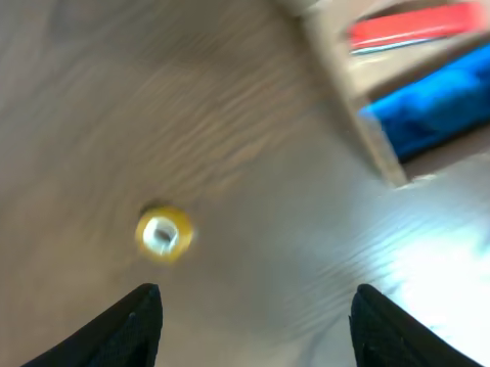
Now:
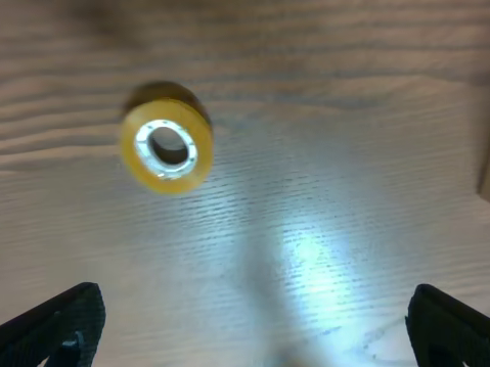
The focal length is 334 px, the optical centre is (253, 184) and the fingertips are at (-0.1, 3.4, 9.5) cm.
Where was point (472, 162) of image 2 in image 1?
[343, 149]
